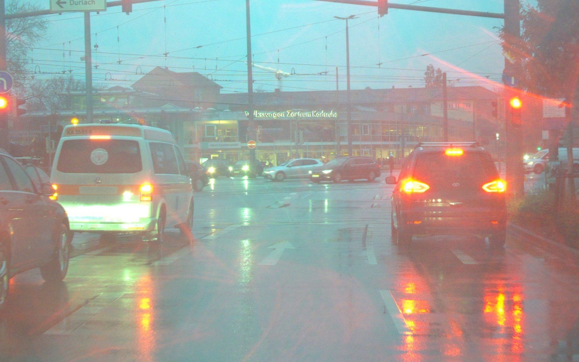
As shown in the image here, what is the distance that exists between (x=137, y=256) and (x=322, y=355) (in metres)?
9.73

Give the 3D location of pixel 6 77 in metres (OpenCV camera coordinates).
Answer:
(-7.55, -2.75, 28.15)

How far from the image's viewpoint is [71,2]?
1107 inches

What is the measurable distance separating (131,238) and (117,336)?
1.64m

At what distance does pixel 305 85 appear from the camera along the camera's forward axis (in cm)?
7665

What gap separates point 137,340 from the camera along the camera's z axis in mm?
17534

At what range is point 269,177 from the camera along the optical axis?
3023 inches

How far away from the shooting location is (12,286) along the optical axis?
31.2ft

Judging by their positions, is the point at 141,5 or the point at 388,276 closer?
the point at 388,276

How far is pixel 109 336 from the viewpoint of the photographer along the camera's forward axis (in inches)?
692

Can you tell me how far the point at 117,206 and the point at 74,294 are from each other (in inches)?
63.6

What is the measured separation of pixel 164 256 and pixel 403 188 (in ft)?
13.5

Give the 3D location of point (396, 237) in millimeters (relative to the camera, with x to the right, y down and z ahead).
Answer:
(1777, 926, 17471)

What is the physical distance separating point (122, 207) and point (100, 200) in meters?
0.42

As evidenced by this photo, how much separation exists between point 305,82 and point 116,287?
195ft

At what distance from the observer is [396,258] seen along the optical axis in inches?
685

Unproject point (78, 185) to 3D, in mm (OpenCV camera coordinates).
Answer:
(-3537, 82, 17714)

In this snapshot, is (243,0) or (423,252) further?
(243,0)

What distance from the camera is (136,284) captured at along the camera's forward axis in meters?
17.6

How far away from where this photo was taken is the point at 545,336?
2853 centimetres

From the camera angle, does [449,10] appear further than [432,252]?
Yes
